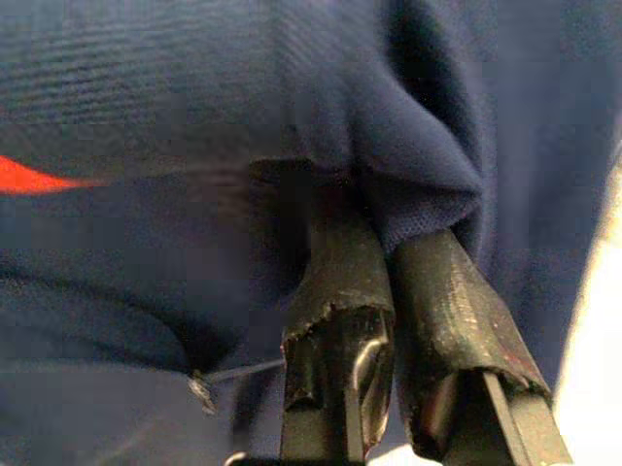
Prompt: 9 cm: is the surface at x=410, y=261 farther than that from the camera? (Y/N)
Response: N

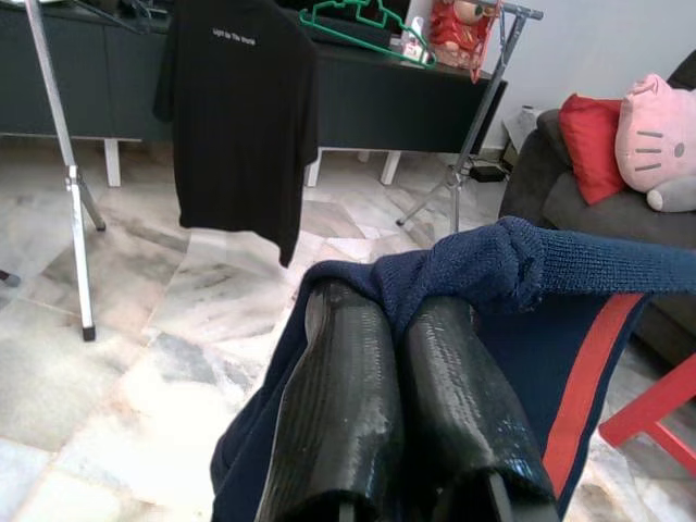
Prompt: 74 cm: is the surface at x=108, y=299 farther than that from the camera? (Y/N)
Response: Y

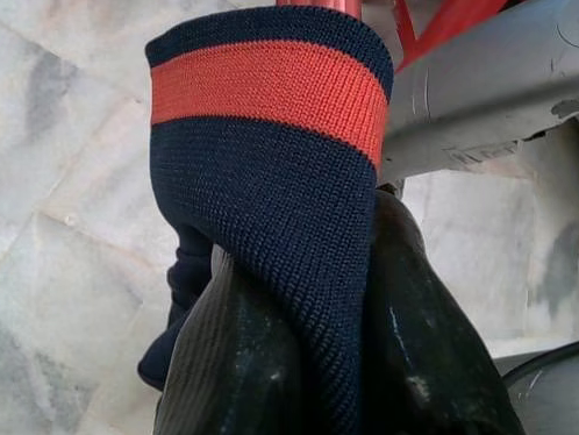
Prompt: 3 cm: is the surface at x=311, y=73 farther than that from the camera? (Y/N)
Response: Y

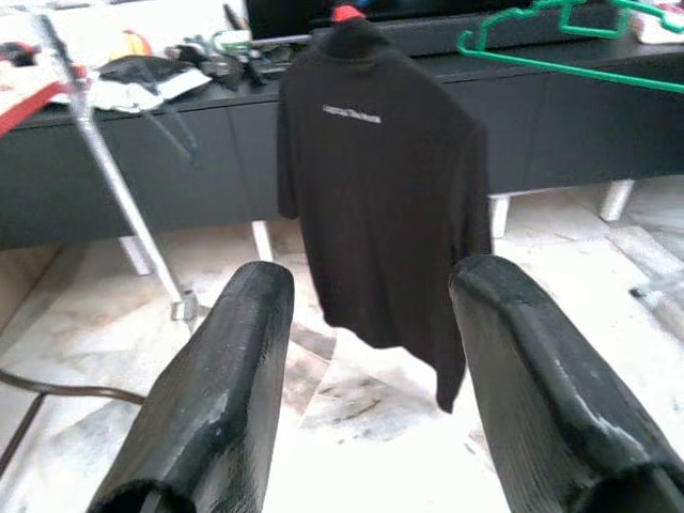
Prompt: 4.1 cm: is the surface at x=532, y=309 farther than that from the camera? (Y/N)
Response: Y

